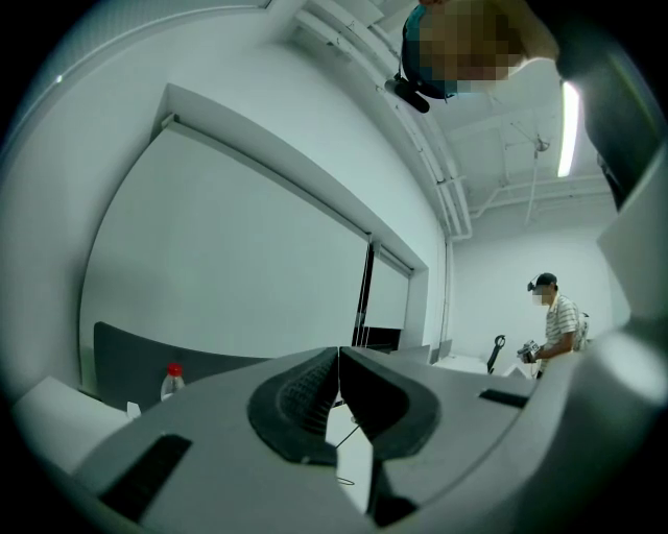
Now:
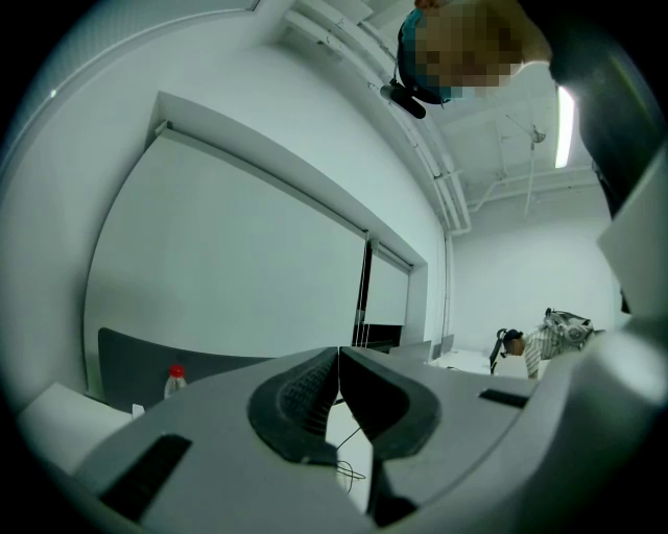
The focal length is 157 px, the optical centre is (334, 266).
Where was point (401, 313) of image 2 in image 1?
[400, 317]
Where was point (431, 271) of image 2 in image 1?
[431, 276]
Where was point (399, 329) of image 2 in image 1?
[398, 332]
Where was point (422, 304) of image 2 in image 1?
[421, 308]
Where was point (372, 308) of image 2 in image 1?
[372, 310]
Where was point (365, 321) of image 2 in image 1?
[365, 324]
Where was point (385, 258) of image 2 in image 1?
[387, 261]
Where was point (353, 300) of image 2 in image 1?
[353, 302]
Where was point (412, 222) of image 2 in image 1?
[415, 226]
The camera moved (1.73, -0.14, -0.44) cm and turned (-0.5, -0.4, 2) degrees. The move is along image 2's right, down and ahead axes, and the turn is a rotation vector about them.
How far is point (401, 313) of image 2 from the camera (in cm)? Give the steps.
Match in image 1: (400, 317)
Lens distortion: small
Without the rotation = (400, 317) rotated by (0.5, 0.4, -2) degrees = (403, 313)
Parallax in x = 403 - 401 = 2 px, too small to triangulate
Depth ≈ 138.4 cm
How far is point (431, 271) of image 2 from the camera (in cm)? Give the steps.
Match in image 1: (431, 276)
Lens distortion: too large to triangulate
Depth ≈ 152.5 cm
